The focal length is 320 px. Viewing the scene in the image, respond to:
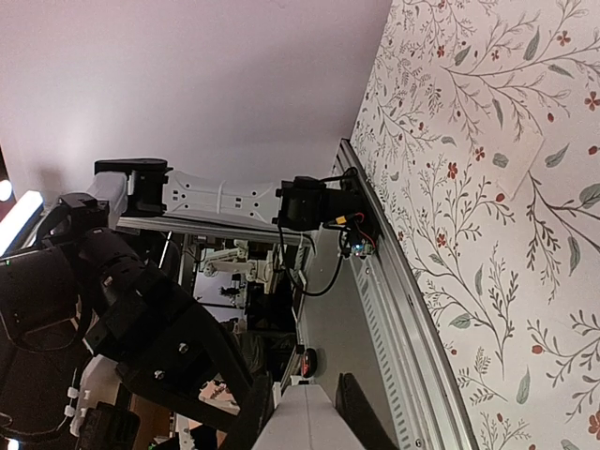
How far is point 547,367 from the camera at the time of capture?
0.551 feet

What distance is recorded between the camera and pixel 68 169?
668 millimetres

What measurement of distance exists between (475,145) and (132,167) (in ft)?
1.559

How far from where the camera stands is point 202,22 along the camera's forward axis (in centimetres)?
52.0

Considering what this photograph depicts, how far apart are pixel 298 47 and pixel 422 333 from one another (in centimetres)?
55.1

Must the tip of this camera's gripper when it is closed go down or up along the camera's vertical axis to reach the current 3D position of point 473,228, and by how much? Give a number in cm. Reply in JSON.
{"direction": "up", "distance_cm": 4.8}

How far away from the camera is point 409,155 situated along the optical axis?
415mm

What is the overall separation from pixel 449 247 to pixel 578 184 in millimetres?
162

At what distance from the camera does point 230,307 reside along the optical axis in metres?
3.927

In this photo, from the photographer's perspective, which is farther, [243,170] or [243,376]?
[243,170]

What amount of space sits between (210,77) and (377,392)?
2.119 ft

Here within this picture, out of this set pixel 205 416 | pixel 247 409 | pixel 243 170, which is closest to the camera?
pixel 247 409

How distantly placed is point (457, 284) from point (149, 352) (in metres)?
0.277

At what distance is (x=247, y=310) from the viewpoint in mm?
3822

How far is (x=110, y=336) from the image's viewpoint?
0.144 metres

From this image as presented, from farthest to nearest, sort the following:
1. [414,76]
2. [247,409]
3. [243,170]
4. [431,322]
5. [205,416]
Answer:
[243,170] → [414,76] → [431,322] → [205,416] → [247,409]

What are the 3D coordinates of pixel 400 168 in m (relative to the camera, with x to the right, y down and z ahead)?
(0.141, -0.078, 0.435)

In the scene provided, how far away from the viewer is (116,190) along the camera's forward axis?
15.00 inches

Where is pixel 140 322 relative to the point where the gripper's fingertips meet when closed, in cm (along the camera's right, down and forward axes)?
(-9.0, 0.1, 6.2)

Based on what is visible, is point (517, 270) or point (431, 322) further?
point (431, 322)

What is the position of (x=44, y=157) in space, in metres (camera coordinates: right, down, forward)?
(-0.669, -0.170, 0.636)

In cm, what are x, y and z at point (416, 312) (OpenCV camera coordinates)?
(13.9, 10.7, 35.8)

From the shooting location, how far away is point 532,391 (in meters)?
0.174

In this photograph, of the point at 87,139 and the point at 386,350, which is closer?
the point at 386,350

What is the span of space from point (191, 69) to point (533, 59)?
0.594 meters

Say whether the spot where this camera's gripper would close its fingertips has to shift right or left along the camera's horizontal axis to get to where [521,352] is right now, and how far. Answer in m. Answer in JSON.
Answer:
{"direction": "right", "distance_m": 0.171}

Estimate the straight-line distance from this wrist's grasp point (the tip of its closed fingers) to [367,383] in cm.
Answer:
41.2
